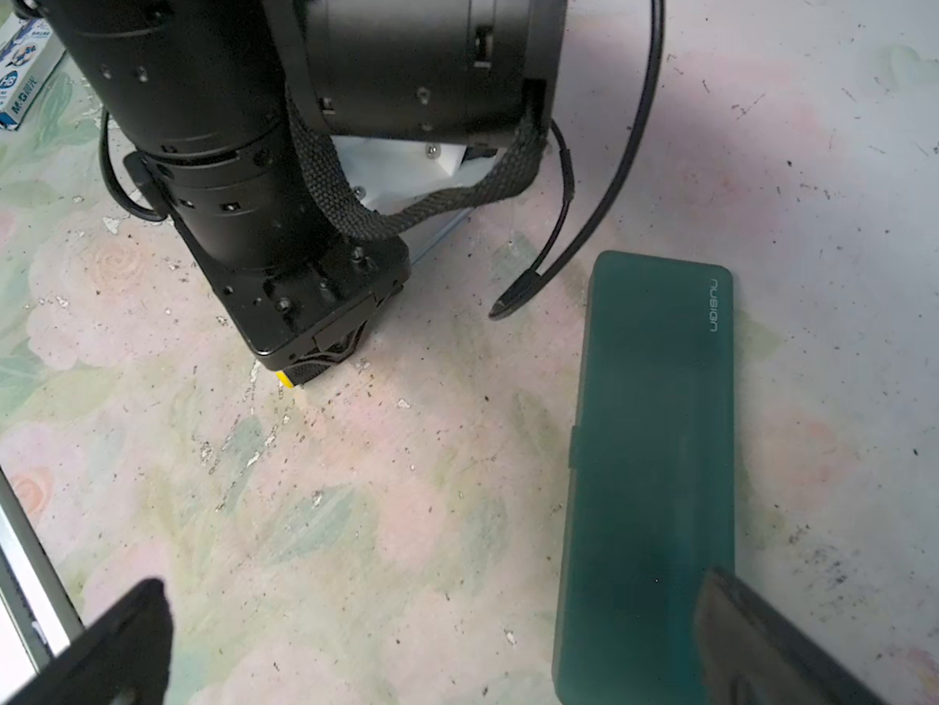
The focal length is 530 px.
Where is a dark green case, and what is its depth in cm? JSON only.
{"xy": [651, 446], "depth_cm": 24.3}
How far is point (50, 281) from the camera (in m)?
0.339
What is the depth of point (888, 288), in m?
0.287
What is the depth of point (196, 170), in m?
0.157
